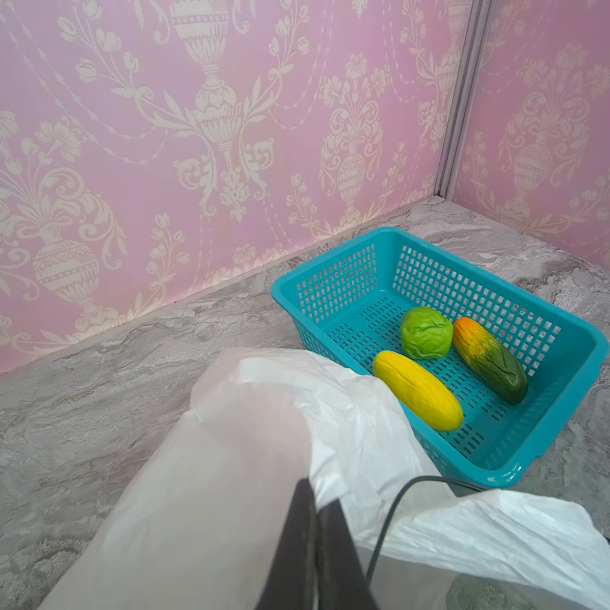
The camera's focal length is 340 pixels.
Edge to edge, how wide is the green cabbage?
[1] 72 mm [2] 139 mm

1

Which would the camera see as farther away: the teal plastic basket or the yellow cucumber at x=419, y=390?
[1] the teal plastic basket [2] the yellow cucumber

1

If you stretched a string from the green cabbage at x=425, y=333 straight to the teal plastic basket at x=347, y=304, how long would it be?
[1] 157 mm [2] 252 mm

1

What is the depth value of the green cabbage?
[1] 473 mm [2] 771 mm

1

